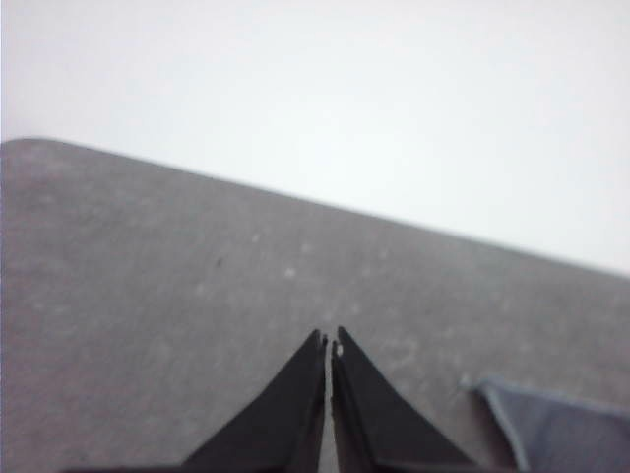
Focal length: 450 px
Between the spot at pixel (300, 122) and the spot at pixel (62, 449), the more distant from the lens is the spot at pixel (300, 122).
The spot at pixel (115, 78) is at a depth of 65.4 centimeters.
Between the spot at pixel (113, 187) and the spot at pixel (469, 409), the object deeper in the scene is the spot at pixel (113, 187).
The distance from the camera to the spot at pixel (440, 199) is 74.2 centimeters.
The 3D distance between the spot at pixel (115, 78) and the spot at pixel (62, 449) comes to 55.9 centimeters.
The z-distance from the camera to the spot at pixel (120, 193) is 57.7 centimeters.
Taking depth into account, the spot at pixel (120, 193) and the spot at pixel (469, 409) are 47.7 centimeters apart.
